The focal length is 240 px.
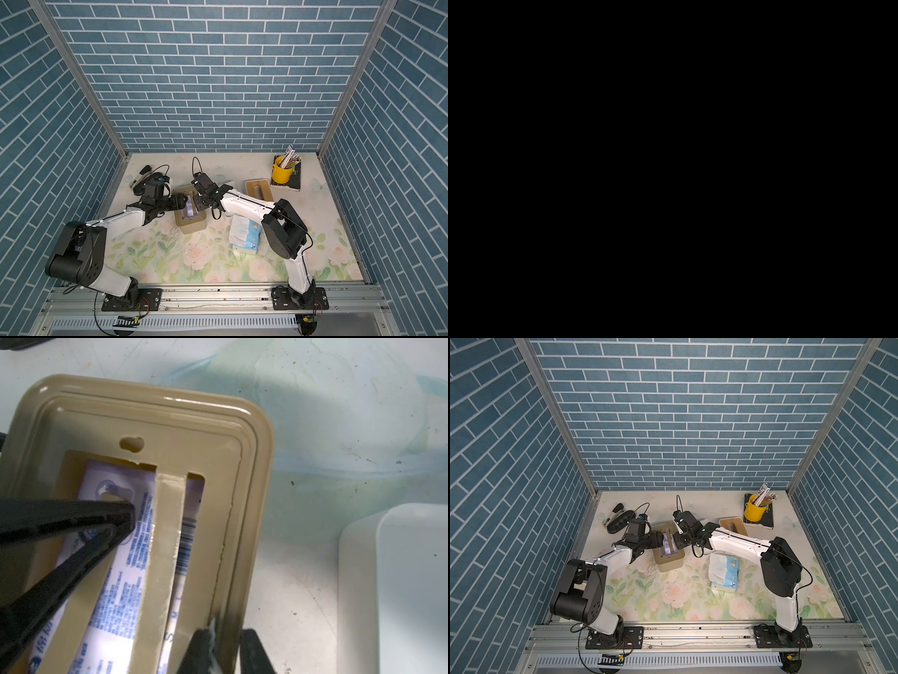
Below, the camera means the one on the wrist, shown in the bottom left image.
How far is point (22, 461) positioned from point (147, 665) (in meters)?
0.108

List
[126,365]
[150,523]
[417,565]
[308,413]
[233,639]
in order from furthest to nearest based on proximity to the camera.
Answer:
[126,365]
[308,413]
[417,565]
[150,523]
[233,639]

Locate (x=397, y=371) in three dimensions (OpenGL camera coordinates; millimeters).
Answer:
(149, 109, -208)

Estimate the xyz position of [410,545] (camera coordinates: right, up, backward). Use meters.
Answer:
(0.139, -0.027, -0.182)

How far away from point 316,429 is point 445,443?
0.324 feet

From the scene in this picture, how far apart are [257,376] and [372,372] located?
0.099 m

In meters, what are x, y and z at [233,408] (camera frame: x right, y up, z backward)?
(0.004, 0.041, -0.106)

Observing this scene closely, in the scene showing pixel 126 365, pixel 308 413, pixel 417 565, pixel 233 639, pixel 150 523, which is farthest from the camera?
pixel 126 365

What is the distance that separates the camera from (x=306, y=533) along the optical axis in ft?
0.630

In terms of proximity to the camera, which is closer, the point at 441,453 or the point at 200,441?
the point at 200,441

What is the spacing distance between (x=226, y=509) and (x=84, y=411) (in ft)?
0.282

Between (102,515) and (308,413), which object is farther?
(308,413)

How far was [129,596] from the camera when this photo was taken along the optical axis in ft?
0.376

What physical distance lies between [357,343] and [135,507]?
0.770 ft

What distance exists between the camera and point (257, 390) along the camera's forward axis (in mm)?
218

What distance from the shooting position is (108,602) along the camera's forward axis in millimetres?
116

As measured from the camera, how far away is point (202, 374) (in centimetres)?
22.6

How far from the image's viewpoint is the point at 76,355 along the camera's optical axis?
0.803 feet

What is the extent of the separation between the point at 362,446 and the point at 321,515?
65 mm

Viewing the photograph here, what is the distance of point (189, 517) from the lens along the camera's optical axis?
0.373 feet

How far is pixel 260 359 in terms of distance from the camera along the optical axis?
0.223m

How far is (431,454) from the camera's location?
0.635 ft
